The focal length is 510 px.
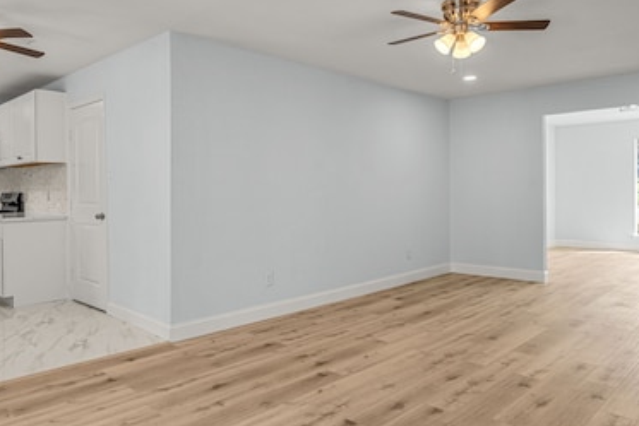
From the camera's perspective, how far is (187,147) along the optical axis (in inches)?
165

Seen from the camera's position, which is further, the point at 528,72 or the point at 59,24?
the point at 528,72

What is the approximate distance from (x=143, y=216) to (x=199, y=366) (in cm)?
151

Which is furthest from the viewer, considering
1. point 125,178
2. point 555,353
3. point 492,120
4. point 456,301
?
point 492,120

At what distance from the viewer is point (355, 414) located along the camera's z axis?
282 centimetres

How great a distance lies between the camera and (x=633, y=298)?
18.8 ft

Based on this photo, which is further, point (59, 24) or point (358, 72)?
point (358, 72)

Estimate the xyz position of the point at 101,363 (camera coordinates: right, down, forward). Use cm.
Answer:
(-156, 107, 362)

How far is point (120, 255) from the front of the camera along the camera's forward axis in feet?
15.4

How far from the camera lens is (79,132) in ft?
17.5

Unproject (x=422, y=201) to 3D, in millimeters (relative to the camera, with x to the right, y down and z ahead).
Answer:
(1394, -176, 6927)

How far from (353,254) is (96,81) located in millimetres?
3312

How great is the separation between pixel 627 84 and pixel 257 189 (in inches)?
177

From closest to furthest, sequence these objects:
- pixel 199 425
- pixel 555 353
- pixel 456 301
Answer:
1. pixel 199 425
2. pixel 555 353
3. pixel 456 301

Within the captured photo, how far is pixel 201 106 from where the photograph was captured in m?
4.29

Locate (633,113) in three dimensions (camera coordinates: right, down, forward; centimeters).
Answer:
(583, -187, 948)

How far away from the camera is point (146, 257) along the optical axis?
14.3ft

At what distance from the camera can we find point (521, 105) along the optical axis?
22.2ft

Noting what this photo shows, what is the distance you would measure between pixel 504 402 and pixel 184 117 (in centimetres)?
313

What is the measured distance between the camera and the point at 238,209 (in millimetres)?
4611

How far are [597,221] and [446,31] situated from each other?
8443mm

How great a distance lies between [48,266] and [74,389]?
107 inches

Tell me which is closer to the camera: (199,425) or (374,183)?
(199,425)
